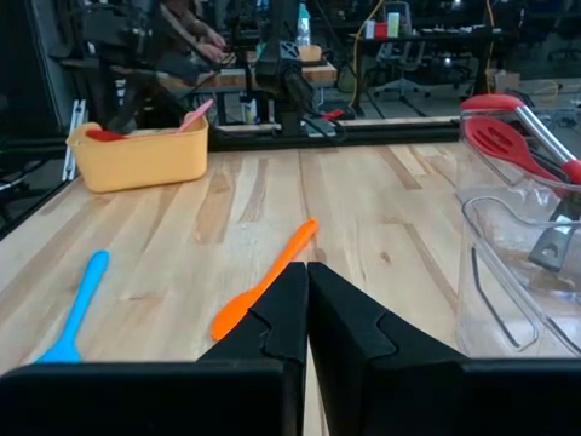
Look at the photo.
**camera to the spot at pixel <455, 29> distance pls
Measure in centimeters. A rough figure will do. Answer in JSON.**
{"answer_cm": 369}

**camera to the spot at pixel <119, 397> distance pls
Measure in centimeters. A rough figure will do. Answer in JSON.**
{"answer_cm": 3}

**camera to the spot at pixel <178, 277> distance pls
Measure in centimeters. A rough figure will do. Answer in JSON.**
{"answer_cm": 39}

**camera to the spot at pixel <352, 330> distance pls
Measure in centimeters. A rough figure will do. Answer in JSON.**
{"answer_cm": 7}

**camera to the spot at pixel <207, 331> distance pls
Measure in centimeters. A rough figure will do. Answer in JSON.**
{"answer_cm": 32}

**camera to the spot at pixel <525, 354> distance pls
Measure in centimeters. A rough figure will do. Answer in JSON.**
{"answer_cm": 29}

